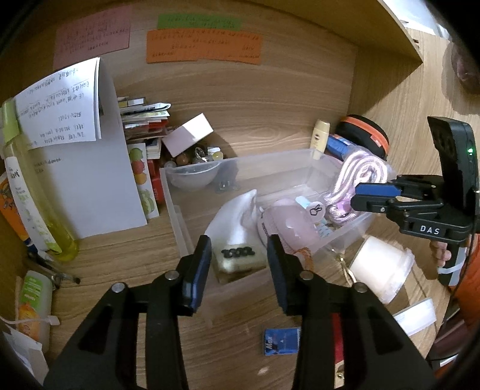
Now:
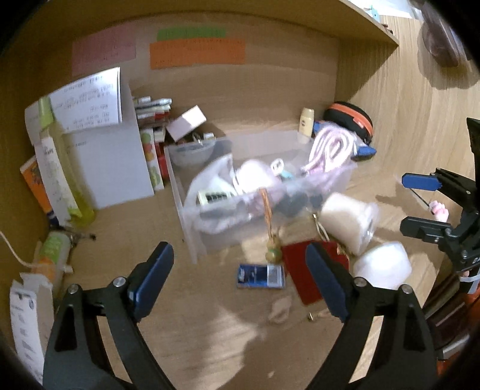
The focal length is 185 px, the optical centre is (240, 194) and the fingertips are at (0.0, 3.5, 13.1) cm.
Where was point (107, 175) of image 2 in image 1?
[89, 200]
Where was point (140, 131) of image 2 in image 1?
[129, 146]
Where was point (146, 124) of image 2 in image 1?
[137, 136]
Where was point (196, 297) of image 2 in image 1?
[216, 366]
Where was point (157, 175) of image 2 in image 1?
[150, 200]
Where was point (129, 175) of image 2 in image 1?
[116, 200]
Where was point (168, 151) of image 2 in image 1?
[165, 173]
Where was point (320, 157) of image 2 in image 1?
[348, 188]
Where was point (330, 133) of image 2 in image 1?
[361, 161]
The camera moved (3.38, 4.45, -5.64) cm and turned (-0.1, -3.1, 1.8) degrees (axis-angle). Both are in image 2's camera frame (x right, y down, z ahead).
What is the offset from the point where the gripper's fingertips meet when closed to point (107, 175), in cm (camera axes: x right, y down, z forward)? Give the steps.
Same point in image 1: (89, 200)
Lens distortion: too large to triangulate
Depth ≈ 24.4 cm
Right of the camera ≈ -21.6 cm
Down from the camera ≈ -3.1 cm
Offset = (right, down, depth) - fingertips = (-21.6, -3.1, 24.4) - (0.0, 3.5, 13.1) = (-21.6, -6.6, 11.3) cm
Would the fingertips close on that exact spot? no
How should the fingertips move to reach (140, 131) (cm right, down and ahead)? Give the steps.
Same point in image 1: (129, 146)
Lens distortion: too large to triangulate
Depth ≈ 25.0 cm
Right of the camera ≈ -15.7 cm
Down from the camera ≈ -9.9 cm
Offset = (right, down, depth) - fingertips = (-15.7, -9.9, 25.0) - (0.0, 3.5, 13.1) = (-15.7, -13.4, 11.9) cm
Would the fingertips close on that exact spot? no
